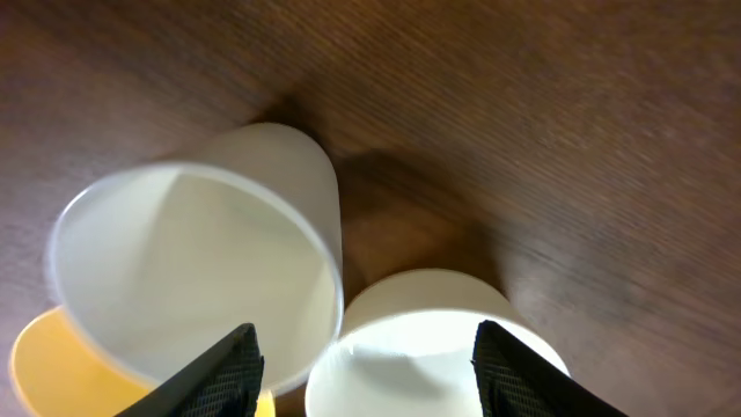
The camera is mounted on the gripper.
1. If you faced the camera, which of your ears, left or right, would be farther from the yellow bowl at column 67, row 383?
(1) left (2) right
(1) left
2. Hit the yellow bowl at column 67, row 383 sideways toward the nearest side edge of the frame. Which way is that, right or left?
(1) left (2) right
(1) left
